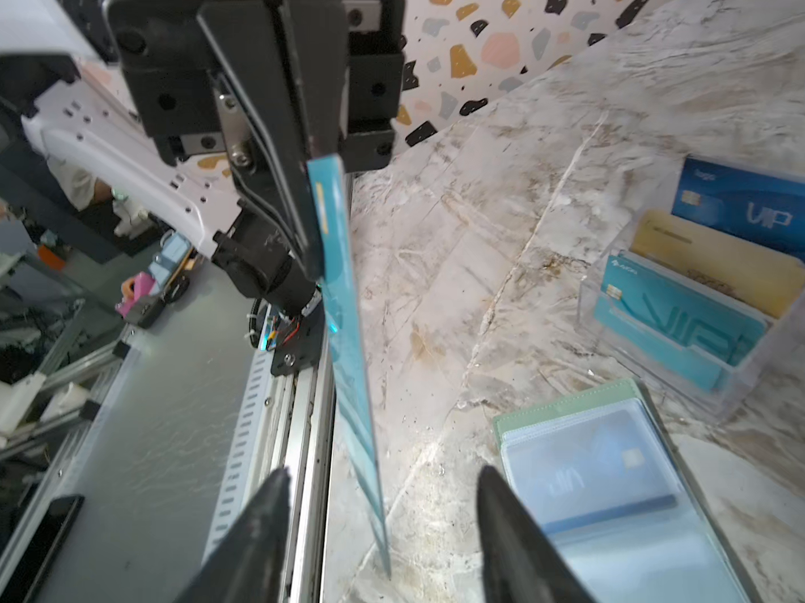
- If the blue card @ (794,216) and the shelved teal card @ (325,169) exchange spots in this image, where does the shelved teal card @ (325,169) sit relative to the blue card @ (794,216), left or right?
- Right
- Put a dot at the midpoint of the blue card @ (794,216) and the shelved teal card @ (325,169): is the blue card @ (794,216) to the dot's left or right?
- Right
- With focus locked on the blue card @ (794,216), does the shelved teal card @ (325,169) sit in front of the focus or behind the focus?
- In front of the focus
